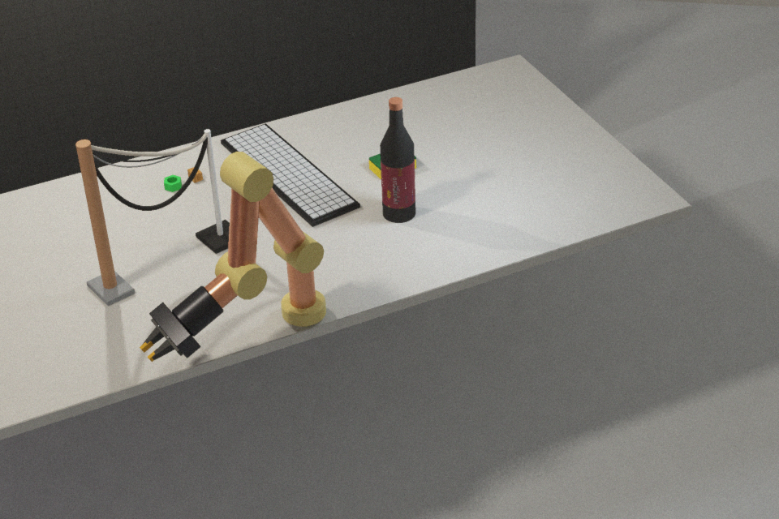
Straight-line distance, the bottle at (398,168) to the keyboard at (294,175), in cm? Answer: 33 centimeters
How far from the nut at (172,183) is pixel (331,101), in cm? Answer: 77 centimeters
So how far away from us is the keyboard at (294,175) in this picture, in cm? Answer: 338 centimeters
